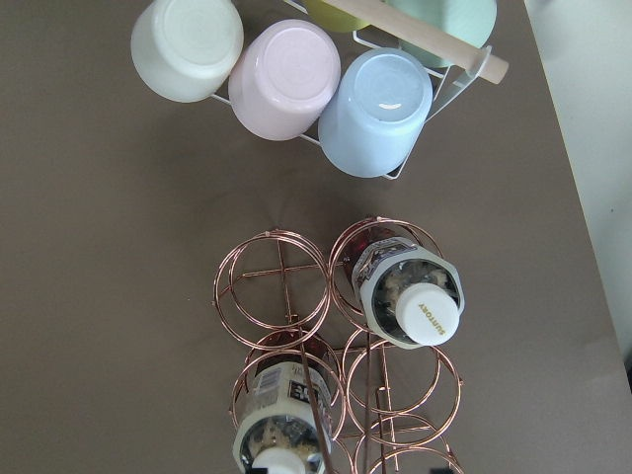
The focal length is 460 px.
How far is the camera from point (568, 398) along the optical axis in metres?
0.466

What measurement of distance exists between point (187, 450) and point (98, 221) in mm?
256

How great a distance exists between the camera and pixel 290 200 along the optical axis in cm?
45.5

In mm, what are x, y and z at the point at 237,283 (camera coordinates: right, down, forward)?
(-80, 45, 466)

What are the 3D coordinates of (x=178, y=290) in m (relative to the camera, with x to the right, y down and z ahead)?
(-0.141, 0.052, 0.468)

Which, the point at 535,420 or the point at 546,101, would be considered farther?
the point at 535,420

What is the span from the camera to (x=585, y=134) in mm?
517

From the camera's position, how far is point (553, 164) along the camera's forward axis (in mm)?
440

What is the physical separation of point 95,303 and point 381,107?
0.354 m

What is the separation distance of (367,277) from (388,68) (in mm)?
145

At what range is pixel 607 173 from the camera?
0.522 meters

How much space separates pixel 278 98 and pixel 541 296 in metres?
0.328

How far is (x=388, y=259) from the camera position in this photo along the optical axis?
32.8 cm

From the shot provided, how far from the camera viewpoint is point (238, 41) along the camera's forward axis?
1.029ft

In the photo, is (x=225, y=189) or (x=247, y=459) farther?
(x=225, y=189)

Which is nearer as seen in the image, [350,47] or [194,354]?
[350,47]

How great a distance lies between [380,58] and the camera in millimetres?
295

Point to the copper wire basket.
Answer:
[335,345]
